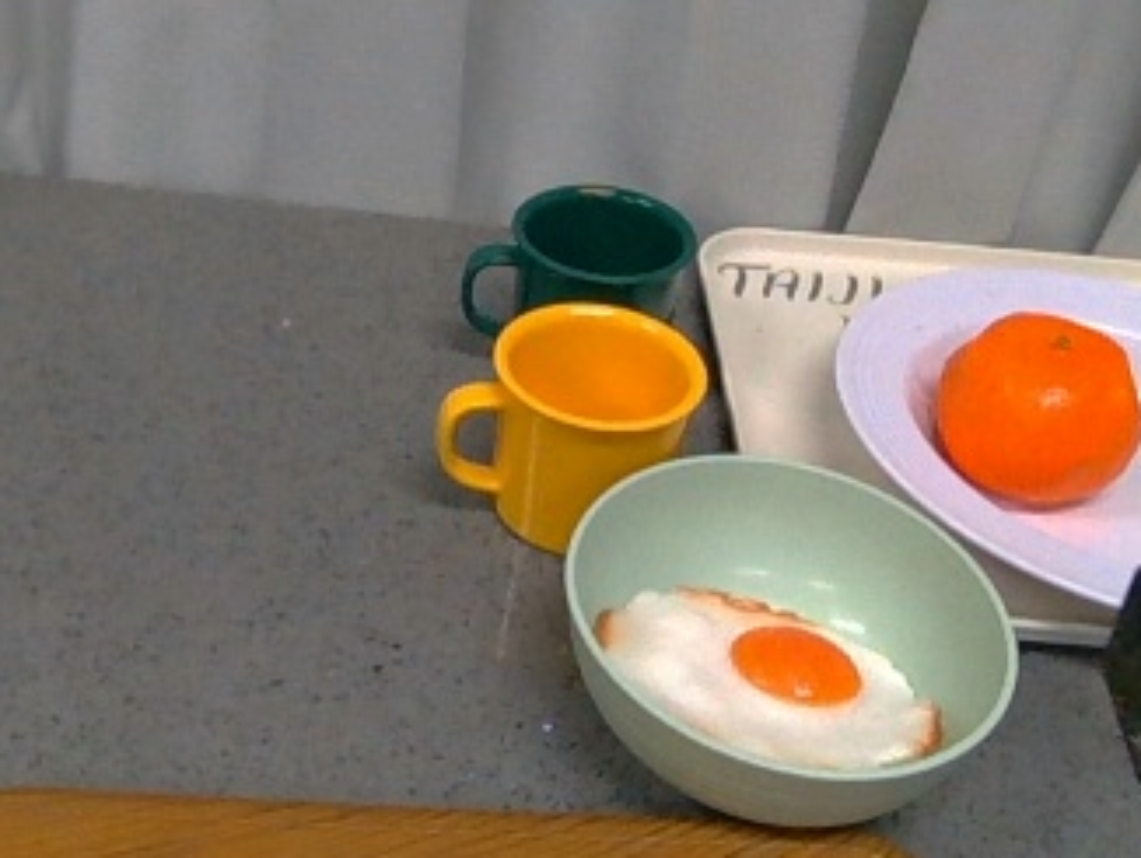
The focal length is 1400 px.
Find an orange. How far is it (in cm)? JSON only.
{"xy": [1037, 411], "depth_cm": 51.4}
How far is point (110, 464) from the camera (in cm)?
54.7
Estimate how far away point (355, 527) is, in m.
0.522
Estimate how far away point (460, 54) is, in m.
0.675
